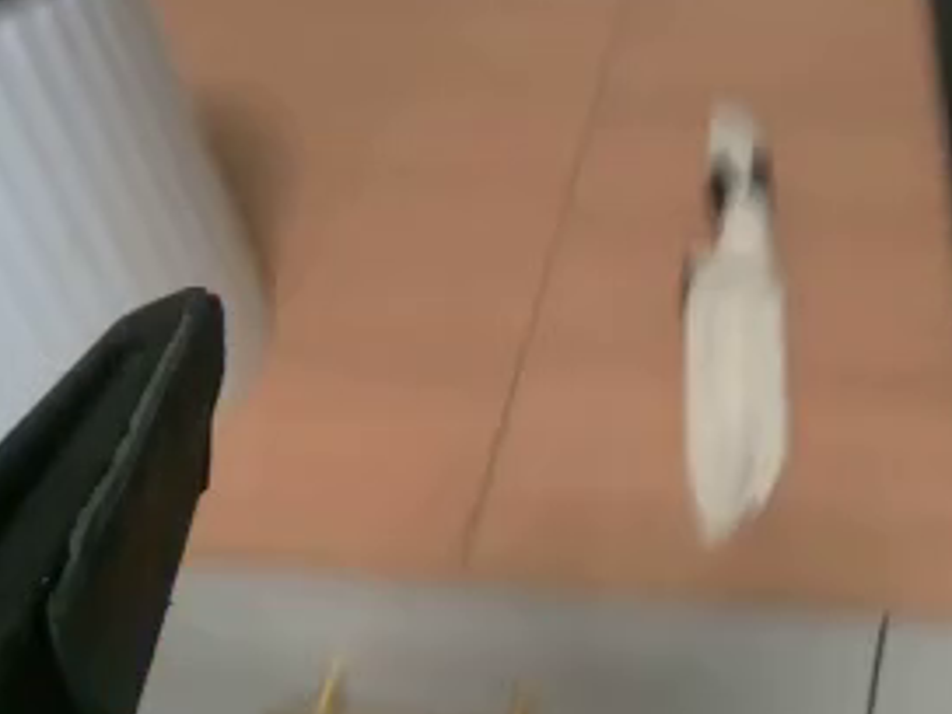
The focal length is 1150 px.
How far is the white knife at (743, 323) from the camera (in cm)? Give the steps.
Actual size ≈ 4.6 cm
Endpoints: (684, 323), (785, 323)
Apparent size = 785 − 684 = 101 px
Depth = focal length × actual size / apparent size = 1150 × 4.6 / 101 = 52.4 cm
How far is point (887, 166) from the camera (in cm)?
59.1
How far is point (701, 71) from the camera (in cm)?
67.5
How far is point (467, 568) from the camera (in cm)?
44.6
